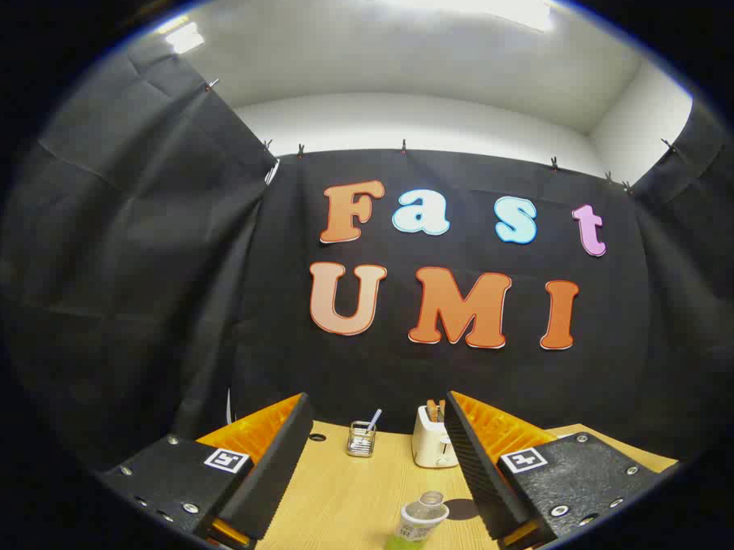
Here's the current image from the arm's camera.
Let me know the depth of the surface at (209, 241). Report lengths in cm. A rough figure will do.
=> 89cm
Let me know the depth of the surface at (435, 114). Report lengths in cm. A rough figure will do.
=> 163cm
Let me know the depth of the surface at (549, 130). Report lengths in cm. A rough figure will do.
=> 150cm
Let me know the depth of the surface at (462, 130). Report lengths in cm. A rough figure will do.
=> 154cm
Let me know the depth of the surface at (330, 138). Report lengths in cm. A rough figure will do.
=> 164cm
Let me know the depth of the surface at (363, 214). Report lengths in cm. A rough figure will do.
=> 107cm
